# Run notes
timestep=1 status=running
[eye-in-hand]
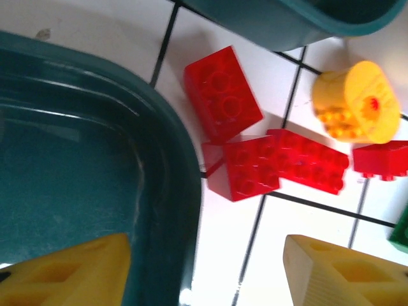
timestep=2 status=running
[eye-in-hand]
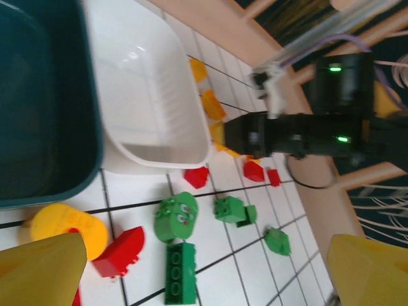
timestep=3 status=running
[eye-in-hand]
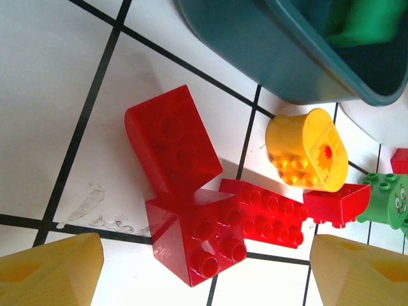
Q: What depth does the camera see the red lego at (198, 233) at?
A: 10.4 cm
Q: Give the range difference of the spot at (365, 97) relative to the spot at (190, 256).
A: 2.8 cm
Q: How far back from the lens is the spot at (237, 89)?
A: 16.8 cm
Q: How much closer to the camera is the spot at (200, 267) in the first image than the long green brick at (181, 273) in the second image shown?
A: 10.8 cm
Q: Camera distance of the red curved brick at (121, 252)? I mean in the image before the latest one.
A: 23.2 cm
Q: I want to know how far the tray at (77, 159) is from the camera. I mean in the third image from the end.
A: 14.0 cm
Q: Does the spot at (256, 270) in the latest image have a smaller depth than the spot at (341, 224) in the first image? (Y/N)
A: Y
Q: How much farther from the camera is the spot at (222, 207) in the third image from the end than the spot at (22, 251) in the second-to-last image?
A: 10.1 cm
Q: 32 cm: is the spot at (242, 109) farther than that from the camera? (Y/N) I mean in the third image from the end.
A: N
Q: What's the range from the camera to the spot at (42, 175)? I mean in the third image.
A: 10.6 cm
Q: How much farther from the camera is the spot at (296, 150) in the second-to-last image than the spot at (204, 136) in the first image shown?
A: 17.2 cm
